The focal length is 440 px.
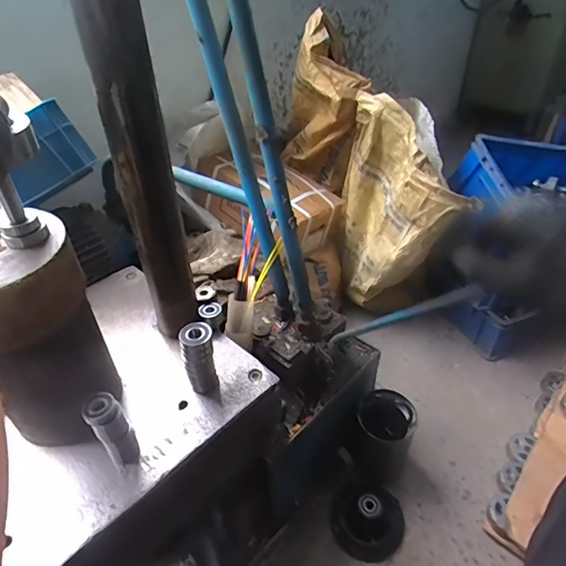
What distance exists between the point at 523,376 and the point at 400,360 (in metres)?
0.336

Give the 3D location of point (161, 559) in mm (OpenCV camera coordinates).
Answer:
(-214, 489, 779)

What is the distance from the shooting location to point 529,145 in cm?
119.7

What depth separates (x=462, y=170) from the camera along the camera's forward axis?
45.64 inches

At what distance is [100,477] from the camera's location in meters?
0.507

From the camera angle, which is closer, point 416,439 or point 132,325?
point 132,325

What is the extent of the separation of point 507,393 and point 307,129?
2.977 ft

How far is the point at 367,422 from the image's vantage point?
0.919 meters

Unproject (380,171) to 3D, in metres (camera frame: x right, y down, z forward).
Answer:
(0.248, -0.282, 1.116)

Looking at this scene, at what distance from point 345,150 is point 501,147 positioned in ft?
1.447

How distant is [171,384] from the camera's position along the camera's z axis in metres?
0.616

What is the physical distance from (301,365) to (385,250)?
431mm

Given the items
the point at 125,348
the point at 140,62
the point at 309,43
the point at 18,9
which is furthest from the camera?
the point at 309,43

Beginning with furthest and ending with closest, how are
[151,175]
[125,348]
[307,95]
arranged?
[307,95] → [125,348] → [151,175]

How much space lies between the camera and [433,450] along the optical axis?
1018 millimetres

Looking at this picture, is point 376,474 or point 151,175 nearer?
point 151,175

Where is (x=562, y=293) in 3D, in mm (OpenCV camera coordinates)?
(216, 8, 341)

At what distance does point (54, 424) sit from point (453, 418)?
906 mm

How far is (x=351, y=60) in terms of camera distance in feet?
5.744

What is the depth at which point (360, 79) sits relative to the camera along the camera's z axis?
104.0 cm

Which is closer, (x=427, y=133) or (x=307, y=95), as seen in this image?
(x=427, y=133)

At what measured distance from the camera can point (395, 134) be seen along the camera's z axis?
104.1 cm

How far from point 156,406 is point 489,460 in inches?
31.63
